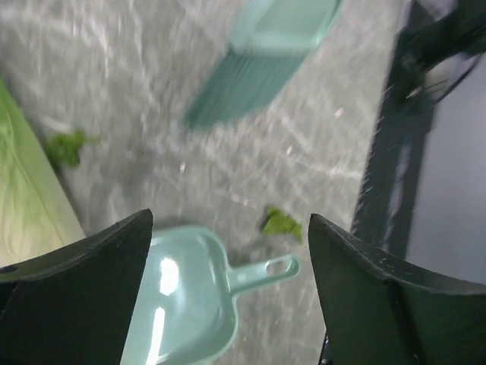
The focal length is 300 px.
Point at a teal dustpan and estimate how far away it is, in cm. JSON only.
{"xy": [184, 318], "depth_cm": 31.4}
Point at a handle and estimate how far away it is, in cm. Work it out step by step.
Location: (248, 277)
Edges: (261, 262), (266, 285)
Span in pixels = √((266 − 261)² + (285 − 262)²) = 24 px
Actual span ≈ 2.7 cm
Distance = focal length × actual span ÷ span in pixels = 300 × 2.7 ÷ 24 = 33.8 cm
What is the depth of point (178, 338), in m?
0.310
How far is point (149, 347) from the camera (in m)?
0.297
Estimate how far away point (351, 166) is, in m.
0.434
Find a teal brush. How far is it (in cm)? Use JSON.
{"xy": [276, 33], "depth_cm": 15.7}
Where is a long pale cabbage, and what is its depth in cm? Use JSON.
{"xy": [39, 223], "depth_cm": 21.0}
